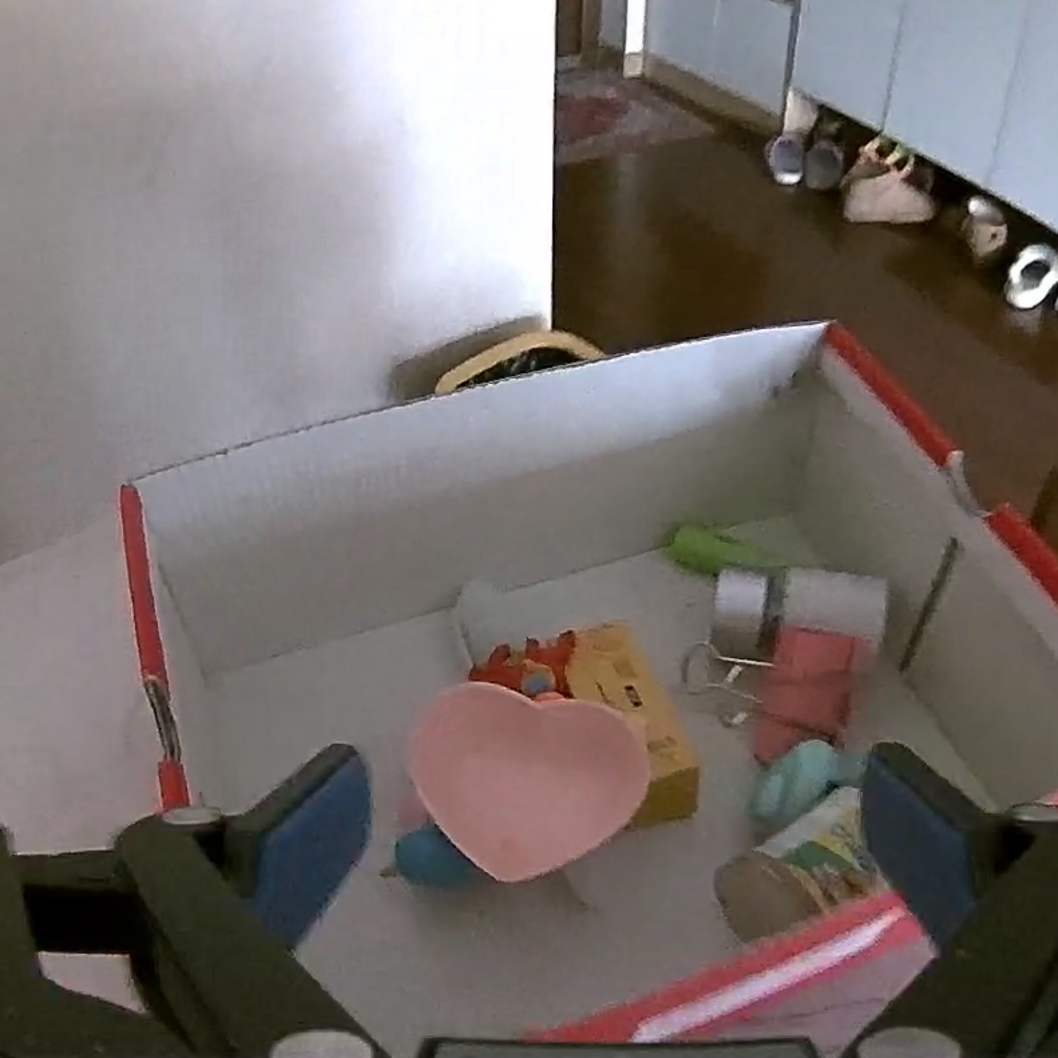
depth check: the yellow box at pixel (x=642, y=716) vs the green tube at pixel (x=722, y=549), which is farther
The green tube.
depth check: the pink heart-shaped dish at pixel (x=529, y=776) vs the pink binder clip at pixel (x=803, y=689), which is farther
The pink binder clip.
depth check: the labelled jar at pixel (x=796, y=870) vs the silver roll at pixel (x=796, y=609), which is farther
The silver roll.
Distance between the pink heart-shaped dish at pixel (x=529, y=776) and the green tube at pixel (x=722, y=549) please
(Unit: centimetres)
15.6 centimeters.
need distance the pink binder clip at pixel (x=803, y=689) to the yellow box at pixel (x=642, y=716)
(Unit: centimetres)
6.0 centimeters.
